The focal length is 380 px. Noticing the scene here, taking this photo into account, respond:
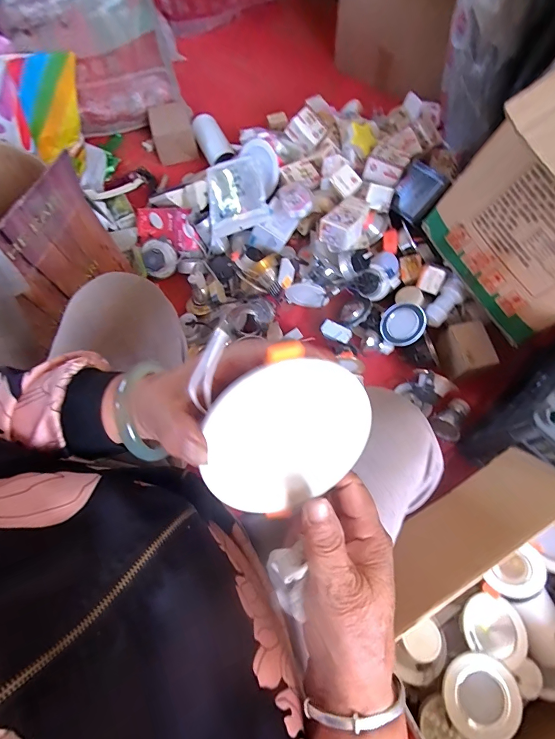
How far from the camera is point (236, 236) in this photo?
3.217 feet

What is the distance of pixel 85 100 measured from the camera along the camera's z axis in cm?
107.2

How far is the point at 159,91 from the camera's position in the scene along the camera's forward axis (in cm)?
102.4

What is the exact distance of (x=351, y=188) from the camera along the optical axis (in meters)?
0.842

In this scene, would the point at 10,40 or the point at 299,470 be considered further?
the point at 10,40

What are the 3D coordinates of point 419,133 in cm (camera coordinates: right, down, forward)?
(36.2, -60.4, 96.7)

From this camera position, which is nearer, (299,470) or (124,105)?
(299,470)

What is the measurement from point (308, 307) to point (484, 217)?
396 millimetres

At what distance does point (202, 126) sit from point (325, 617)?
1.137 meters

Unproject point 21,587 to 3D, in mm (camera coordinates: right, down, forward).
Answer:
(-125, 107, 185)

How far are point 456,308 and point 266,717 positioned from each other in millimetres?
835

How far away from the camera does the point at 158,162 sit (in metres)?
1.117

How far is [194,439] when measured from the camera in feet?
0.612

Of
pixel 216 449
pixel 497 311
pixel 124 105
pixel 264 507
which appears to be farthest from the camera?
pixel 124 105

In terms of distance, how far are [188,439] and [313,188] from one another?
851 mm

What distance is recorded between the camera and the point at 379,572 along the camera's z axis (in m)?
0.222

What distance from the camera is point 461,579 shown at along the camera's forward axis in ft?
1.625

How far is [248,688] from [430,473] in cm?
27.6

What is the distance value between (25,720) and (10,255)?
1.868ft

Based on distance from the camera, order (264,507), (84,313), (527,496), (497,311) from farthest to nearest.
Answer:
(497,311) > (527,496) > (84,313) > (264,507)

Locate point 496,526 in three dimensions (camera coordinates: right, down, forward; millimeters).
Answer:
(308, 221, 532)

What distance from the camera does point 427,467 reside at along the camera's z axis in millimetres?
392

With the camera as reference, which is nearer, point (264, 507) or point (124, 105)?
point (264, 507)
